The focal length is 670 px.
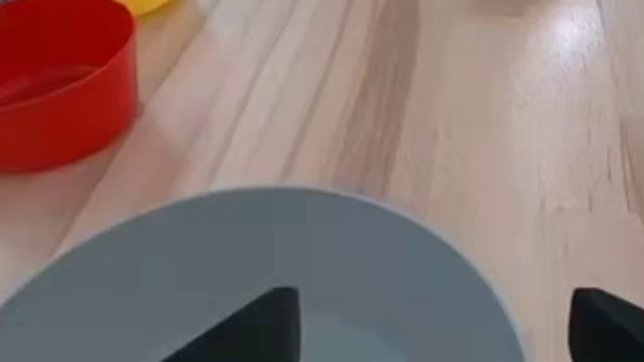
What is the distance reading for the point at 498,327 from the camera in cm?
18.6

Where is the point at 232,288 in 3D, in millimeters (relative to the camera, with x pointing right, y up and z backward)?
(-31, -38, -240)

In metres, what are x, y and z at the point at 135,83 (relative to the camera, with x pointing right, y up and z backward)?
(-0.100, 0.052, -0.375)

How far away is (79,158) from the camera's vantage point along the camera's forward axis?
1.167ft

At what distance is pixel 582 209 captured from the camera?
28.6 centimetres

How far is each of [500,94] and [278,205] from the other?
18.3 centimetres

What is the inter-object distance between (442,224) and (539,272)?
47mm

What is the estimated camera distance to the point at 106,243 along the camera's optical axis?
218 millimetres

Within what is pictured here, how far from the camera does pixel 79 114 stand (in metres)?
0.34

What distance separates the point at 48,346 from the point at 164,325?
0.04 metres

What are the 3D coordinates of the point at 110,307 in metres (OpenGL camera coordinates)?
(-0.068, -0.041, -0.223)

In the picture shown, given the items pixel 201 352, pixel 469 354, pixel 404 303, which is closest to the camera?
pixel 201 352

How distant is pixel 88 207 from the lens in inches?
12.84

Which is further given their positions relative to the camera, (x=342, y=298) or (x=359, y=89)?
(x=359, y=89)

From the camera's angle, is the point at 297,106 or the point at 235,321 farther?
the point at 297,106

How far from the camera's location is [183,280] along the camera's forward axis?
234 millimetres

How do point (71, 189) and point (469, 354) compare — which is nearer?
point (469, 354)

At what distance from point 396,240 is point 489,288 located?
0.122 ft

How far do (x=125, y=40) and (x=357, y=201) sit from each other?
22.6cm

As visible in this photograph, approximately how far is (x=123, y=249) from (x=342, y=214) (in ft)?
0.24

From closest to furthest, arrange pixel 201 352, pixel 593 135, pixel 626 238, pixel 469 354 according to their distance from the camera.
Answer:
pixel 201 352 → pixel 469 354 → pixel 626 238 → pixel 593 135

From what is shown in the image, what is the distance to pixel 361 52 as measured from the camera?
1.350ft

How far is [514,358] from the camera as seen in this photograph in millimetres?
176
